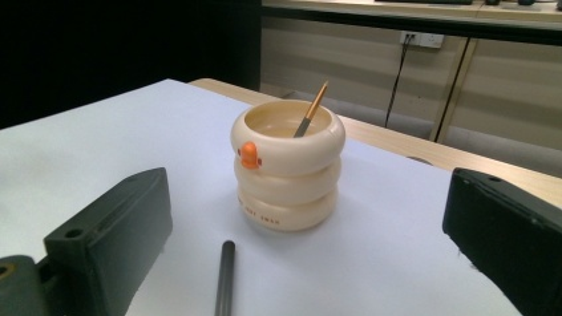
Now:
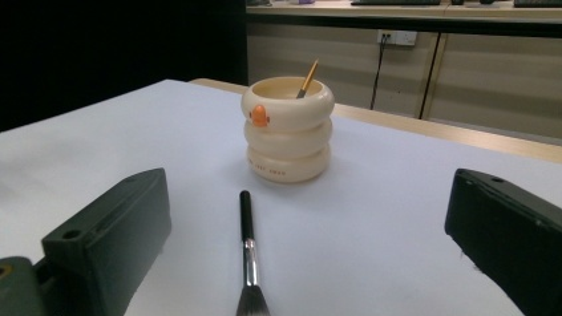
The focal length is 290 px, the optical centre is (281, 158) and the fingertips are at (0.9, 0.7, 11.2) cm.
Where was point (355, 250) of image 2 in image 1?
out of view
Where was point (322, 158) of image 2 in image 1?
[326, 204]
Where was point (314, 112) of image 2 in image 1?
[318, 153]
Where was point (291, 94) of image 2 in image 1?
[294, 121]
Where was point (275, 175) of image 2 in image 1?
[268, 223]
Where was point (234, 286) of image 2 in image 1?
out of view
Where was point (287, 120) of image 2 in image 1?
[284, 163]
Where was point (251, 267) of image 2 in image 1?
out of view
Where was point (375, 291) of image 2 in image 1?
out of view
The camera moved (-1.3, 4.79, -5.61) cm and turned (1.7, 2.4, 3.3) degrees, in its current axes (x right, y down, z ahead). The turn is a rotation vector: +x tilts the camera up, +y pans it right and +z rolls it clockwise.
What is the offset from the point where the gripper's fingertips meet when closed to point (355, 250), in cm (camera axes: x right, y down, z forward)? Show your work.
Same point in image 1: out of view, so can't triangulate
Depth ~ 24.7 cm
Right of the camera = (x - centre x) * depth / focal length = (355 - 281) * 24.7 / 290 = 6.3 cm
Down from the camera = (y - centre y) * depth / focal length = (250 - 158) * 24.7 / 290 = 7.8 cm
Offset = (right, down, depth) - fingertips = (6.3, 7.8, 24.7) - (0.9, 0.7, 11.2) = (5.4, 7.1, 13.5) cm
Would the fingertips close on that exact spot? no
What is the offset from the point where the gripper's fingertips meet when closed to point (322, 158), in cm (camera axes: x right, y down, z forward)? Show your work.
Same point in image 1: (326, 204)
Lens distortion: small
Corrected for the turn = (326, 204) rotated by (-1.7, -2.4, -3.3) degrees = (317, 210)
Parallax in y = 210 - 158 = 52 px
Pixels from centre = 210 - 158 = 52 px
Depth = (focal length * move down - pixels from centre * move ahead) / parallax = (290 * 4.79 - 52 * (-5.61)) / 52 = (1389.1 - (-291.72)) / 52 = 1680.82 / 52 = 32.3 cm
Right of the camera = (x - centre x) * depth / focal length = (322 - 281) * 32.3 / 290 = 4.6 cm
Down from the camera = (y - centre y) * depth / focal length = (158 - 158) * 32.3 / 290 = 0.0 cm
Offset = (right, down, depth) - fingertips = (4.6, 0.0, 32.3) - (0.9, 0.7, 11.2) = (3.7, -0.7, 21.1) cm
Would the fingertips close on that exact spot? no
